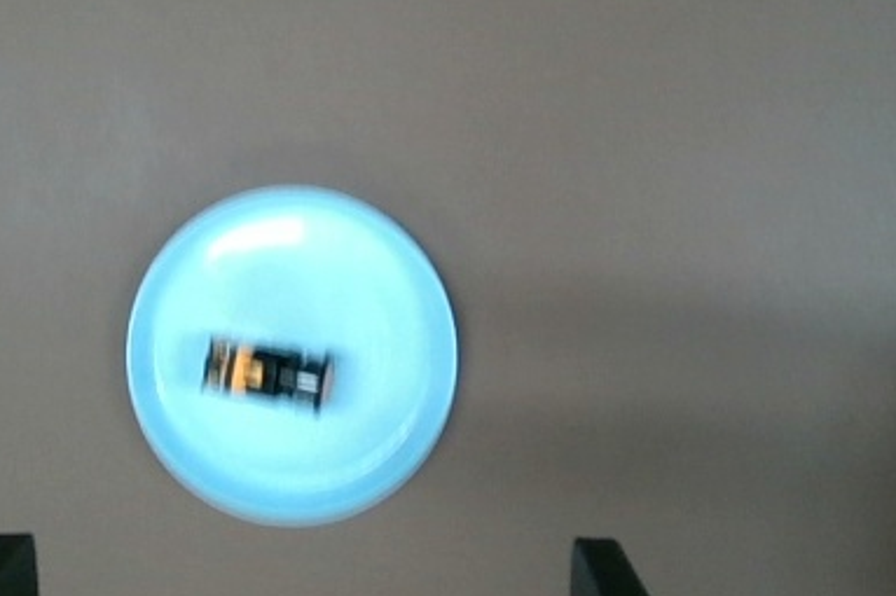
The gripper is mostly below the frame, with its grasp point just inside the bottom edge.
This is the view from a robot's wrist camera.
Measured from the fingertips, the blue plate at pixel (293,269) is 363 mm away.
